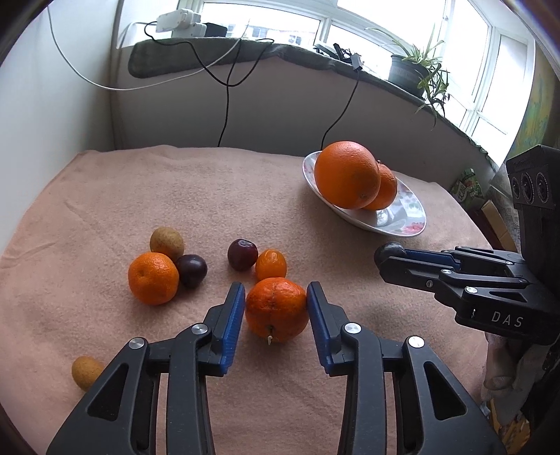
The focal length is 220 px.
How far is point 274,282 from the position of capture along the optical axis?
0.400ft

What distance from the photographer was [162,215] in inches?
7.52

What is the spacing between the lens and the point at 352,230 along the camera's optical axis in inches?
9.13

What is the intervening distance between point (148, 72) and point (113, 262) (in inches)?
15.39

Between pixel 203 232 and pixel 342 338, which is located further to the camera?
pixel 203 232

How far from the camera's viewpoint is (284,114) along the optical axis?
16.16 inches

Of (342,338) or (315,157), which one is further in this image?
(315,157)

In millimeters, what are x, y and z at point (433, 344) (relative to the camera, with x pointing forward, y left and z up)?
(138, -145, -102)

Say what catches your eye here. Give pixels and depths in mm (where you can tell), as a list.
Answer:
- mandarin (277, 310): 111 mm
- tan fruit (84, 373)

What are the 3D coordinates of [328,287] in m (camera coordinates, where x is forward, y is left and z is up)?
(0.172, -0.044, -0.046)

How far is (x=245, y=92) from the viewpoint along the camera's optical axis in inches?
14.29

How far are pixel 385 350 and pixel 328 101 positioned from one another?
482 millimetres

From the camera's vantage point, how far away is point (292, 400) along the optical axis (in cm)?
10.2

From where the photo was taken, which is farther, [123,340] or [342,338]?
[123,340]

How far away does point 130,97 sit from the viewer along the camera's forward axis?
310mm

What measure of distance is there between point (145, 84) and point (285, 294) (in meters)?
0.473

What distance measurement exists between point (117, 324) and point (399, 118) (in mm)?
676

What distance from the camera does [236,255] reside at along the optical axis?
0.527ft
